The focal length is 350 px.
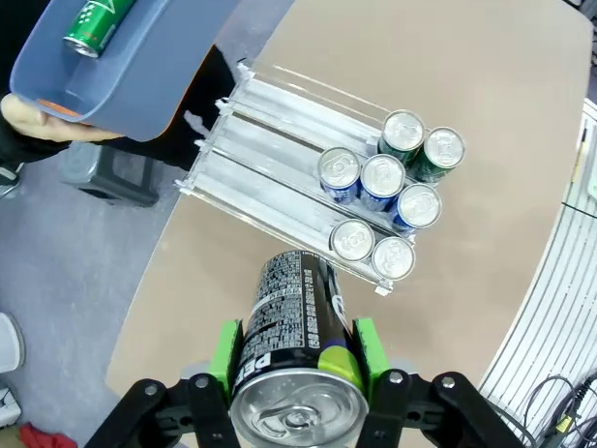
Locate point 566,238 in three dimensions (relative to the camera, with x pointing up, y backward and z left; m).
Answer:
(-0.029, -0.590, -0.575)

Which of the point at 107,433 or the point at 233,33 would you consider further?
the point at 233,33

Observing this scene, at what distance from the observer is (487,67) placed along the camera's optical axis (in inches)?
20.28

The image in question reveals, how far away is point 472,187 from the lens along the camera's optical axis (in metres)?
0.51

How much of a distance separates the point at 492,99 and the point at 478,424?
0.59 meters

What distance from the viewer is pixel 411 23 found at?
1.775ft

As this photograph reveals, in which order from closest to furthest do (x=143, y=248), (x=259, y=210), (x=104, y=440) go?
(x=104, y=440)
(x=259, y=210)
(x=143, y=248)

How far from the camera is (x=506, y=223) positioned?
49.5 cm

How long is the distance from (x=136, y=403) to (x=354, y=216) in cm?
46.1

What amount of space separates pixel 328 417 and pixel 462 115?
1.791 feet

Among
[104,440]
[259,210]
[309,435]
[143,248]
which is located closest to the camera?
[104,440]

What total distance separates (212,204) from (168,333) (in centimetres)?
24.1

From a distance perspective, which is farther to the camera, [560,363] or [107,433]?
[560,363]

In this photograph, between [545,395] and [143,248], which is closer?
[545,395]

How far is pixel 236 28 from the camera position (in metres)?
1.61

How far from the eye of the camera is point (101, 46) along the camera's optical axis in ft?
1.05

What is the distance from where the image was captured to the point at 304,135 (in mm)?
550

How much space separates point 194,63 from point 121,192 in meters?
1.21

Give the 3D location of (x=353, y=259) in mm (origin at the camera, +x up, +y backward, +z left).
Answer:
(-42, -407, -65)

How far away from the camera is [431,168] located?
40.1 centimetres

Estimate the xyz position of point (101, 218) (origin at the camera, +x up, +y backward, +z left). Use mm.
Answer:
(33, -1612, 1027)

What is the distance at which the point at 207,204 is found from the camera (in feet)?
1.87

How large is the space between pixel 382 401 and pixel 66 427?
2390 millimetres
